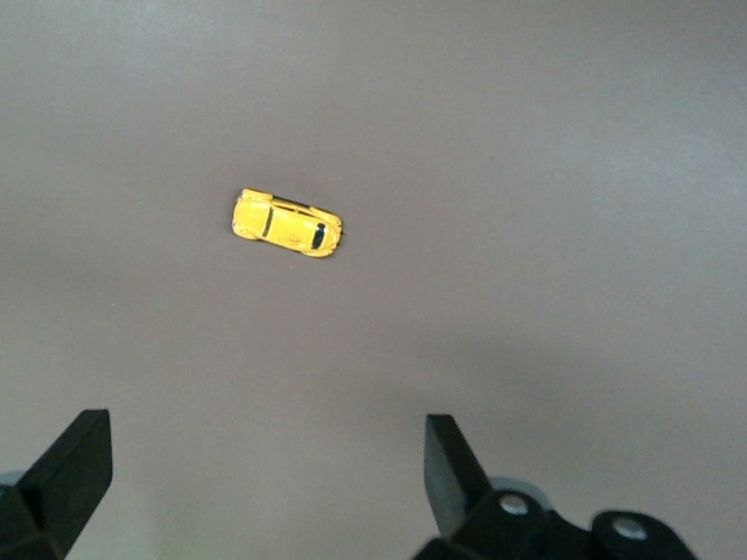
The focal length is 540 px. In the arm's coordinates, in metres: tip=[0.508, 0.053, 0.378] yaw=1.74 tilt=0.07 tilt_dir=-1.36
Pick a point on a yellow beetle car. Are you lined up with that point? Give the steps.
Yellow beetle car: pixel (269, 217)
Where the gripper would land: (317, 247)
Gap right in the picture ≈ -0.046 m
Gap up in the picture ≈ 0.030 m
Picture right, in the arm's axes = (cos(yaw), sin(yaw)) = (cos(1.74), sin(1.74)) = (-0.168, 0.986)
Picture up, in the arm's axes = (-sin(yaw), cos(yaw)) = (-0.986, -0.168)
Move = gap right × picture right + gap up × picture up = -0.046 × (-0.168, 0.986) + 0.030 × (-0.986, -0.168) = (-0.022, -0.050) m
Target = tip + move = (0.508, 0.053) + (-0.022, -0.050) = (0.486, 0.003) m
Distance to move = √((-0.022)² + (-0.050)²) = 0.055 m
Lined up (within 0.02 m)? 0.055 ≥ 0.02, so no
